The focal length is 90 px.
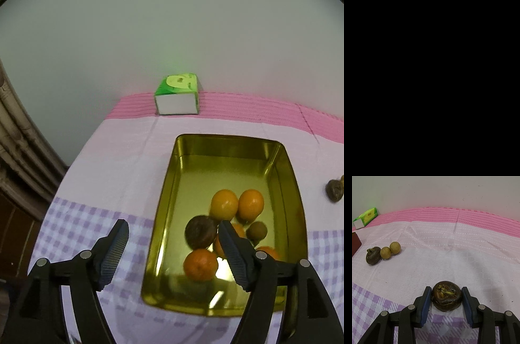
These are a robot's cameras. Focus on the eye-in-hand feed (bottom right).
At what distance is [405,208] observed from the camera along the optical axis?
0.401m

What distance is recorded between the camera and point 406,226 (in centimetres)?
26.5

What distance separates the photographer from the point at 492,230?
23.4 centimetres

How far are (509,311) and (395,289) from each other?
150 mm

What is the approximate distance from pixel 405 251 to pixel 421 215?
0.196 m

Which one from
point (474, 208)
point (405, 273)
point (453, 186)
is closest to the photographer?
point (405, 273)

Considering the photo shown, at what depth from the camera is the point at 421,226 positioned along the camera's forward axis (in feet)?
0.842

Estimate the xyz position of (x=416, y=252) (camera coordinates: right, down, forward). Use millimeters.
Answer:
(-38, -14, 182)

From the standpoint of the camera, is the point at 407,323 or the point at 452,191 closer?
the point at 407,323

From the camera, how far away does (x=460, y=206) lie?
342mm

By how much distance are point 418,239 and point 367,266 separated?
13.7 cm

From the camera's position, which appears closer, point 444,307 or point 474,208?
point 444,307

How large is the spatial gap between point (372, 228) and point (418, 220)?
0.685 ft

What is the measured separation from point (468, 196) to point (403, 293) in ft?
1.304

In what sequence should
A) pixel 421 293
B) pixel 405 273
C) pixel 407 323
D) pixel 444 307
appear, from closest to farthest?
1. pixel 407 323
2. pixel 444 307
3. pixel 421 293
4. pixel 405 273

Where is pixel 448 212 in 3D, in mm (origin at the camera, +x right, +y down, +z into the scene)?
(44, -179, 322)

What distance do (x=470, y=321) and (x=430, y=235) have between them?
19.6 centimetres

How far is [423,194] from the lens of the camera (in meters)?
0.338

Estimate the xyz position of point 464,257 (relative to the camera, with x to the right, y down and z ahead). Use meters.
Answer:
(0.051, -0.004, 0.162)

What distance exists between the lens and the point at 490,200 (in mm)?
282

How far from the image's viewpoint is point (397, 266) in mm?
162

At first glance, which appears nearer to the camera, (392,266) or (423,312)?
(423,312)

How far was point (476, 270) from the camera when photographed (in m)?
0.142
